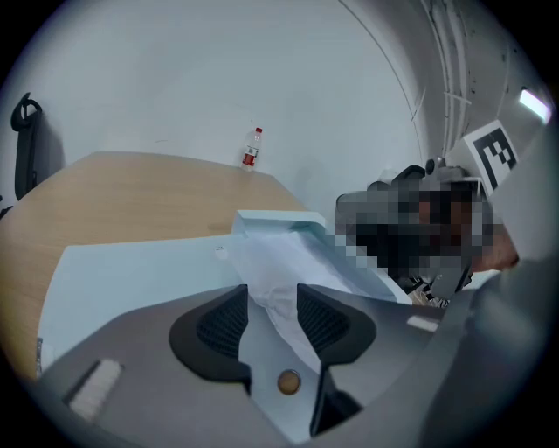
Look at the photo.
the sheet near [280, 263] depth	22.0 cm.
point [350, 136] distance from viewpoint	85.6 cm.
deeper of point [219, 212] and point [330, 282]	Point [219, 212].
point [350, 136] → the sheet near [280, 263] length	113.3 cm.
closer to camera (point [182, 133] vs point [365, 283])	Point [365, 283].
